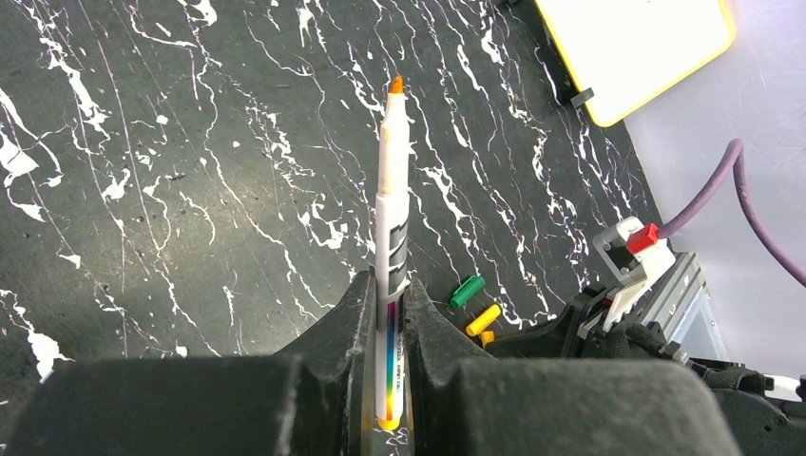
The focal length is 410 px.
**Question:** Tell me whether the green cap or the pen is closer to the end effector's fingertips. Tell me briefly.
**Answer:** Go with the pen.

